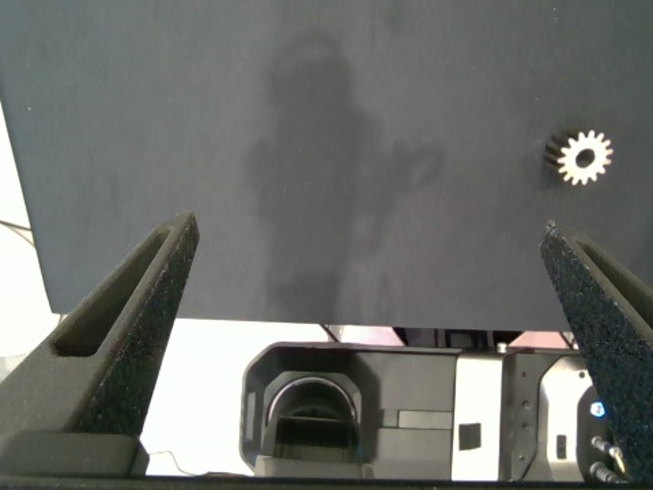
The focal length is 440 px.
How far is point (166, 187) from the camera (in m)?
0.365
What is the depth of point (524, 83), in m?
0.338
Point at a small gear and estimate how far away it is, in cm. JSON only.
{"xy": [580, 151], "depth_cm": 34.6}
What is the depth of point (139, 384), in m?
0.086
